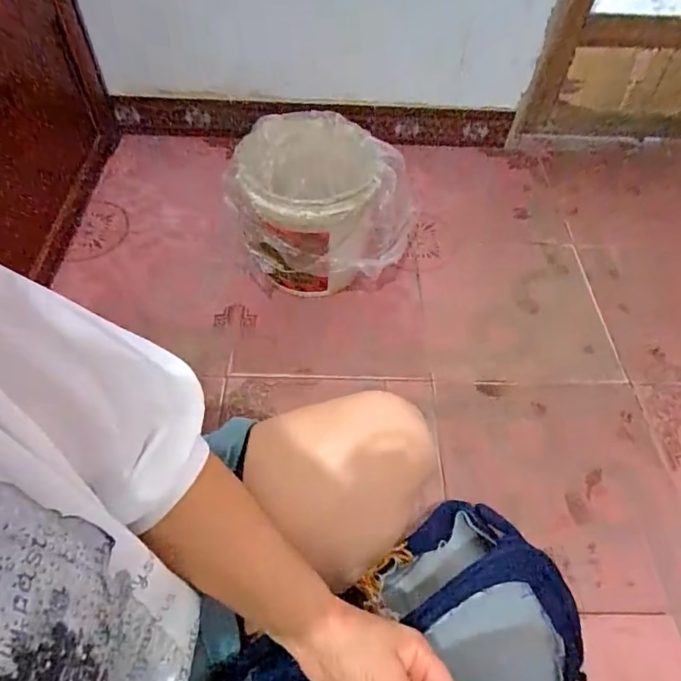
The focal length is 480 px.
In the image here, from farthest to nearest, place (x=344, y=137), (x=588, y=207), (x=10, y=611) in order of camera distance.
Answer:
(x=588, y=207) → (x=344, y=137) → (x=10, y=611)

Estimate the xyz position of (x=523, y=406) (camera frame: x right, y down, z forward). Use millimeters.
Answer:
(366, 131, 956)

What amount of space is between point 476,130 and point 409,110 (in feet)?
0.731

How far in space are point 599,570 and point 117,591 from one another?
30.38 inches

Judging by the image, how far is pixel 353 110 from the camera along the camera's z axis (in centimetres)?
141.0

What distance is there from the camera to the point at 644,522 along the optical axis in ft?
2.702

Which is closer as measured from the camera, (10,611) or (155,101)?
(10,611)

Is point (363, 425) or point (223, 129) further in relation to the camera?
point (223, 129)

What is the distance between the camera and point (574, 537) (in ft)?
2.692

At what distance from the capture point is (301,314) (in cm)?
105.9

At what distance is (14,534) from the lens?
0.220 metres

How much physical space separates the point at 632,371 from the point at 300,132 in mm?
853

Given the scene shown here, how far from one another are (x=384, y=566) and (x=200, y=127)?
4.360 feet

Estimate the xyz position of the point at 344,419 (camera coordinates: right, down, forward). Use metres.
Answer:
(0.004, 0.074, 0.444)

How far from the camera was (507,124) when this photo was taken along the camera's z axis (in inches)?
56.17

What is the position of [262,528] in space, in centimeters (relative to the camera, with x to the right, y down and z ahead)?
(-6.0, 14.5, 37.0)

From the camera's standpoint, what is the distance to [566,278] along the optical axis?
1128 mm

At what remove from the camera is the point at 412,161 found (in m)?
1.414

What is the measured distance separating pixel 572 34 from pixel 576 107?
25.5cm

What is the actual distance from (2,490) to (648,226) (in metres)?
1.495

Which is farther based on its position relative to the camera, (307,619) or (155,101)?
(155,101)

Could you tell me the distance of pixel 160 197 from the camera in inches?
50.59

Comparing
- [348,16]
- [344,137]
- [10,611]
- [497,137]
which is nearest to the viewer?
[10,611]
